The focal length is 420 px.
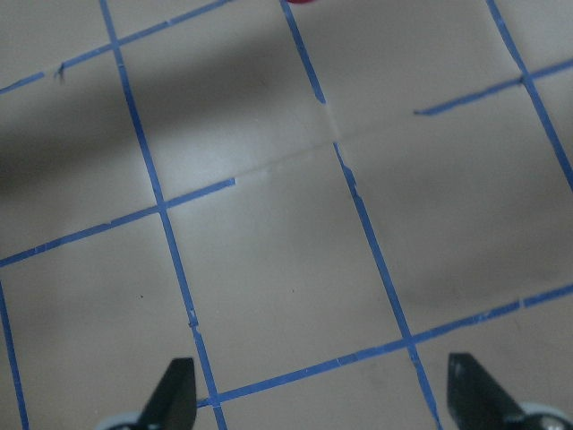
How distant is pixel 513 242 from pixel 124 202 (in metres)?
0.480

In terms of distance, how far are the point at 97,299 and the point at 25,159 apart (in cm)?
22.3

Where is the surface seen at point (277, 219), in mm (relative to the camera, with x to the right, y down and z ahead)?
(-14, 6, 517)

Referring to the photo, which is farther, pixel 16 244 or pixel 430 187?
pixel 16 244

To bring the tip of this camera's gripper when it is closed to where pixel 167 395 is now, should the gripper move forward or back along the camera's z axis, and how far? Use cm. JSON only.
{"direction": "back", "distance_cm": 4.0}

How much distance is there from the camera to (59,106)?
1.896ft

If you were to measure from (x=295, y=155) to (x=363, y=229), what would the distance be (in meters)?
0.126

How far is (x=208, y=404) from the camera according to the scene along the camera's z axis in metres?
0.498

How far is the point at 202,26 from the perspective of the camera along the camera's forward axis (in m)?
0.564

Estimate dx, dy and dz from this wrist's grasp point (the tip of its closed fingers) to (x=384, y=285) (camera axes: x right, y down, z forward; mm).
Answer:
(101, 25, 330)

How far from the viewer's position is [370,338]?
0.484 meters

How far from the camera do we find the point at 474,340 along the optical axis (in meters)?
0.469

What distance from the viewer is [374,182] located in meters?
0.507

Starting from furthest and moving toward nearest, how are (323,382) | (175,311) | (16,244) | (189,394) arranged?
(16,244) > (175,311) > (323,382) > (189,394)

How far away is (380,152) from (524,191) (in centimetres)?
17.0

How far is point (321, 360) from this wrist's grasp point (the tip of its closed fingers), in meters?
0.348

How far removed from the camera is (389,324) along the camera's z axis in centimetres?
48.4

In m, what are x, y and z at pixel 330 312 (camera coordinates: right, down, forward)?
(0.050, 0.115, 0.494)

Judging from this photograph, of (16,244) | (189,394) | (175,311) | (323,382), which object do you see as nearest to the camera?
(189,394)

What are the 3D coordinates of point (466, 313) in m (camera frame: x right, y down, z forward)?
(0.202, 0.112, 0.475)

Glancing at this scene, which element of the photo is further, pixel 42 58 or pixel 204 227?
pixel 42 58

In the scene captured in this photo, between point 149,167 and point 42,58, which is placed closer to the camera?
point 149,167

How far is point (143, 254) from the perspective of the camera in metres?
0.534

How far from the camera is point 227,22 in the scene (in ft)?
1.839

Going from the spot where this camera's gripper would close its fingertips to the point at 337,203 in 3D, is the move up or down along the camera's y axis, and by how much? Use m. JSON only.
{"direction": "up", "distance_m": 0.071}

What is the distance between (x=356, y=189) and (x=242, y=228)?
15.0 cm

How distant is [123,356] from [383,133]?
1.396ft
